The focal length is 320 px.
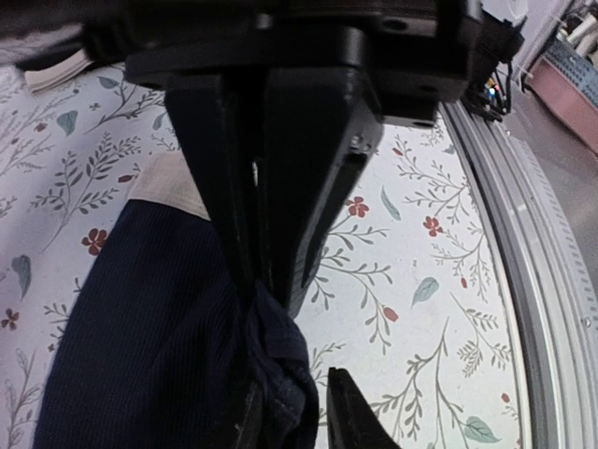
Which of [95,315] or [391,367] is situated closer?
[95,315]

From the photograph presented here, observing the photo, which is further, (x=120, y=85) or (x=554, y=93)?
(x=554, y=93)

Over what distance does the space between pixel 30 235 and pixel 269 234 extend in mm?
164

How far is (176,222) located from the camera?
170 millimetres

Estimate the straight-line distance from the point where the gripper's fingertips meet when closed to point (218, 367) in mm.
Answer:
53

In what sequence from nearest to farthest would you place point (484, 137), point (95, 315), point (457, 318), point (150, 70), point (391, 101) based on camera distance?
point (150, 70), point (391, 101), point (95, 315), point (457, 318), point (484, 137)

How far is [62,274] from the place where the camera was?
0.139 meters

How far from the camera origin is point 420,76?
2.73 inches

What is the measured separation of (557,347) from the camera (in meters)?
0.186

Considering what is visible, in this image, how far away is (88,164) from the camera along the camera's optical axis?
0.601 ft

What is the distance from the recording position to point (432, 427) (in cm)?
13.8

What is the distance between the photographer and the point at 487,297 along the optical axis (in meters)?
0.199

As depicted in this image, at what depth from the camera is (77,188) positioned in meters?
0.171

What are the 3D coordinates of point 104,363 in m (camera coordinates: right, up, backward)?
(-0.088, -0.066, -0.118)

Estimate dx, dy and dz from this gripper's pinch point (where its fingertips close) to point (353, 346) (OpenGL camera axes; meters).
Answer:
(0.030, -0.015, -0.065)

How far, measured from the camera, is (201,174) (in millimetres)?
82

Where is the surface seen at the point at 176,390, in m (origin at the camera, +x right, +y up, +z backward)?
(-0.053, -0.075, -0.120)

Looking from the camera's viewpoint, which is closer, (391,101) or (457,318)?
(391,101)

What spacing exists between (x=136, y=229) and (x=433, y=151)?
0.873 feet

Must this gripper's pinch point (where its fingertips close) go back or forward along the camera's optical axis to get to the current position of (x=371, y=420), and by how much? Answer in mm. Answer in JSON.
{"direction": "back", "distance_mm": 32}

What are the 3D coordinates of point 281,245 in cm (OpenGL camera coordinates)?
(-0.4, -0.7, -8.2)

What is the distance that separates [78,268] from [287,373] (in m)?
0.130

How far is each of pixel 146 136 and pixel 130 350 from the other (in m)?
0.152

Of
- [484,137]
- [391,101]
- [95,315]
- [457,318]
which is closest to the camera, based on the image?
[391,101]

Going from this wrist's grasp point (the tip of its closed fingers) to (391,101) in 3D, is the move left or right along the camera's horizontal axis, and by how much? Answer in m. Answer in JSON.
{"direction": "right", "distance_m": 0.031}

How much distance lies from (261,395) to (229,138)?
0.068 metres

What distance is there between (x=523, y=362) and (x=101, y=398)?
0.265 meters
